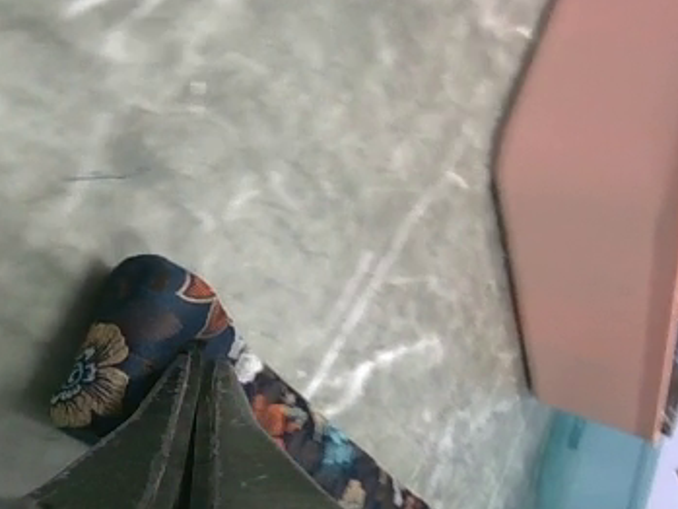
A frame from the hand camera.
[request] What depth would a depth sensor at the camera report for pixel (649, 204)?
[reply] 33.0 cm, roughly.
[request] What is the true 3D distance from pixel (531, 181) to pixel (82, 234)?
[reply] Roughly 25.7 cm.
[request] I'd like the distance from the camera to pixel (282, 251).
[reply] 20.7 cm or so.
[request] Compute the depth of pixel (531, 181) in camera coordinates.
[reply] Roughly 35.6 cm.
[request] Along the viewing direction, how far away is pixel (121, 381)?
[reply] Pixel (121, 381) sits about 13.2 cm away.
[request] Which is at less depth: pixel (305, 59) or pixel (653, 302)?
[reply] I'd say pixel (305, 59).
